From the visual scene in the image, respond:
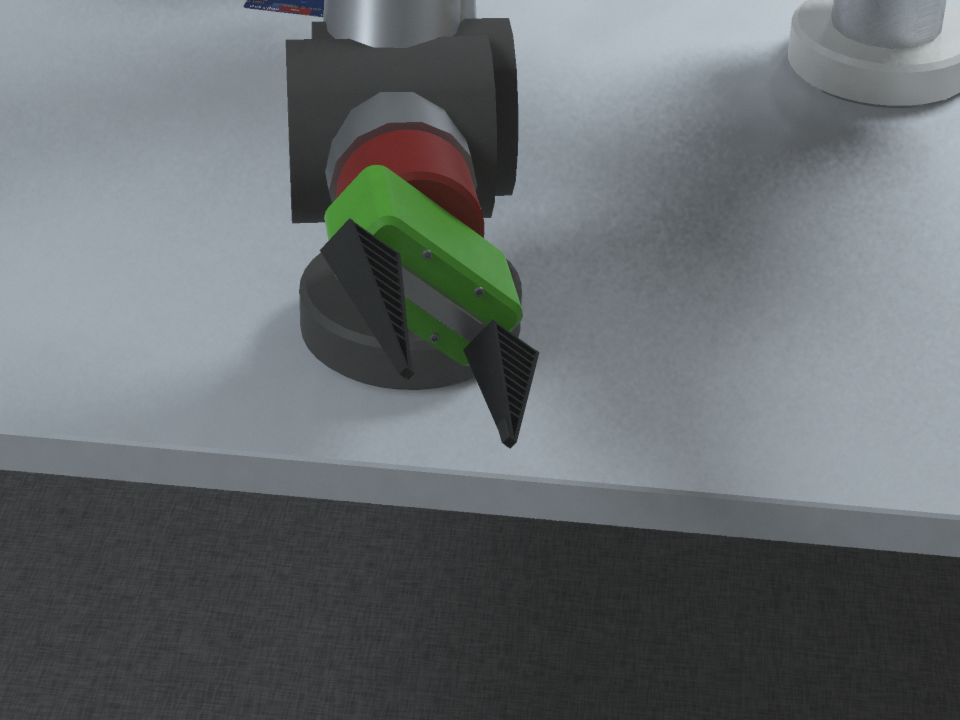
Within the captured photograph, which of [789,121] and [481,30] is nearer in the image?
[481,30]

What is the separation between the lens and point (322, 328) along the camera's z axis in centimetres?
123.8

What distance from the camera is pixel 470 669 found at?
6.819 feet

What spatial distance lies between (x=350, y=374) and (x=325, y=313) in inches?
1.52

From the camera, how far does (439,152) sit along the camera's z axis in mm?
1081

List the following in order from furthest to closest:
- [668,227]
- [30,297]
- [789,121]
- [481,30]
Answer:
[789,121] → [668,227] → [30,297] → [481,30]

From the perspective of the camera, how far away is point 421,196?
1.050m

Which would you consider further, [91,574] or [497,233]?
[91,574]

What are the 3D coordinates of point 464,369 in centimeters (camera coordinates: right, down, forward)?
(-0.9, 0.6, 123.7)

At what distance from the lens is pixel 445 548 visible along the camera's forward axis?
222.6 cm

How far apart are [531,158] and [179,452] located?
39.0 centimetres

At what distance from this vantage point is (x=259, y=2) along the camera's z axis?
5.412 ft

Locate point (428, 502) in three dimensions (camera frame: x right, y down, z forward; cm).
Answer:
(-2.9, 8.0, 119.3)

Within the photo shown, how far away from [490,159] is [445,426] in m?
0.167

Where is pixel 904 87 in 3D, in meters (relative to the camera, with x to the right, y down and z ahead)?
(0.306, -0.196, 1.522)

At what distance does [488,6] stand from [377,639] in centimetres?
72.6

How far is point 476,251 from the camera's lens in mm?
1050

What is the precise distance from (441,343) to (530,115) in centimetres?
50.6

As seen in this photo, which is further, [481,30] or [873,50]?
[873,50]

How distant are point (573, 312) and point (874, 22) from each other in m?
0.381

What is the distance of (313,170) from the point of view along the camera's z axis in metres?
1.127

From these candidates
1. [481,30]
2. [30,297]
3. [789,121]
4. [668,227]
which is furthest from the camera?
[789,121]

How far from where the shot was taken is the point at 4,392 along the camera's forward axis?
1.228 metres
